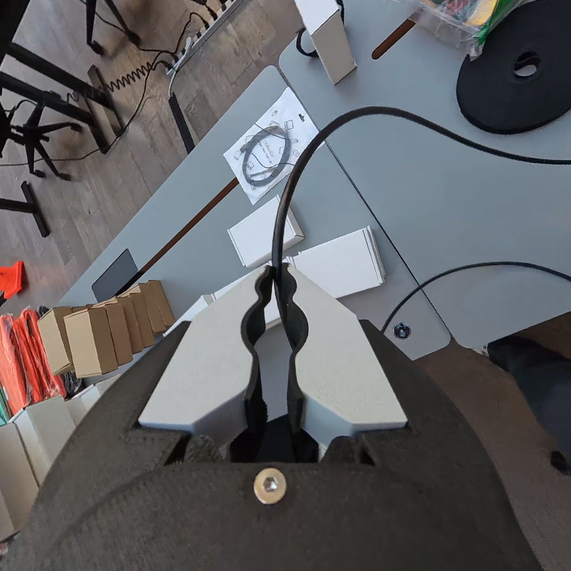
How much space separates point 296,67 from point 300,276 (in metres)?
0.712

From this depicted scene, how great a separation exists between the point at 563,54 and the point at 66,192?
9.492 feet

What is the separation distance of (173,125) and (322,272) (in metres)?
1.737

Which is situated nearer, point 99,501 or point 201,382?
point 99,501

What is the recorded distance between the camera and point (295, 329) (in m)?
0.102

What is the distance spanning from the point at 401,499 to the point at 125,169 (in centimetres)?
237.9

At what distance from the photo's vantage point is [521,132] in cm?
48.2

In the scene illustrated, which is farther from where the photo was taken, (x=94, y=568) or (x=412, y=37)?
(x=412, y=37)

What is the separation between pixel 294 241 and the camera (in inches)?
25.66

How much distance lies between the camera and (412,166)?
0.556m

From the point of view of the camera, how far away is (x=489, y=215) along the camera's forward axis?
507 mm

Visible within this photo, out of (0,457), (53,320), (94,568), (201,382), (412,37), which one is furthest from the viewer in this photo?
(53,320)

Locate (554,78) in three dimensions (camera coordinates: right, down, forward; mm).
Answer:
(415, -319, 448)

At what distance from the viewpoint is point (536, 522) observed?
3.602ft

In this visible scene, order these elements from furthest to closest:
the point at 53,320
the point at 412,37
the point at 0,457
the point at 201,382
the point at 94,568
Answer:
the point at 53,320, the point at 412,37, the point at 0,457, the point at 201,382, the point at 94,568

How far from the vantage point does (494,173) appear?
501 mm

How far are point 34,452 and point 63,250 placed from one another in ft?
8.172

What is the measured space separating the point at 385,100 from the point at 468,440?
667 millimetres

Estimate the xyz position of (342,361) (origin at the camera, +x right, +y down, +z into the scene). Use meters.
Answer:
(0.017, 0.022, 0.080)

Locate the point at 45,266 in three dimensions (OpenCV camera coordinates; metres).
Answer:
(-2.177, -0.170, 2.458)

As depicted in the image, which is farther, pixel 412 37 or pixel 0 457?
pixel 412 37

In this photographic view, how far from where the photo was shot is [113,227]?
203.6 cm

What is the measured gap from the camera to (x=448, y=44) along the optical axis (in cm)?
51.9
